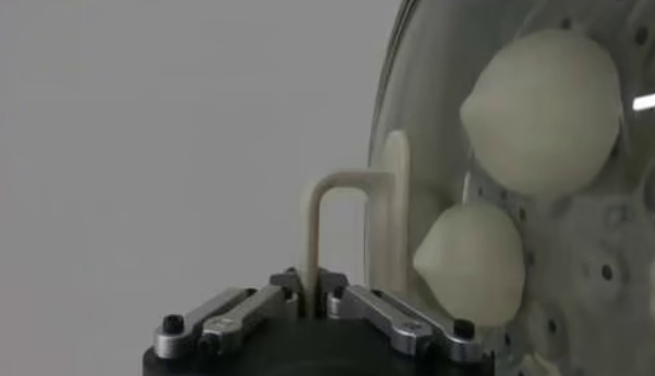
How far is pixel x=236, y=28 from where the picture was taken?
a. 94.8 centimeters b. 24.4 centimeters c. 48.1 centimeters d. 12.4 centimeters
c
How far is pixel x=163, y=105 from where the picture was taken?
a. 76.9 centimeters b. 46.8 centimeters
b
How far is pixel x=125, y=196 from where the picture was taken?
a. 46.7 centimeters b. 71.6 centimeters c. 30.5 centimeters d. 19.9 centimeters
a
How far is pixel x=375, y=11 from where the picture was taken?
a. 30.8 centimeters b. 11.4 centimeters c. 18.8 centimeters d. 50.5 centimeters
d
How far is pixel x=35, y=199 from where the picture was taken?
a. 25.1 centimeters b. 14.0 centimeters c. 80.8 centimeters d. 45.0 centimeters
d
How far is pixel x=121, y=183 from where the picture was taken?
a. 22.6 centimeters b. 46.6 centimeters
b
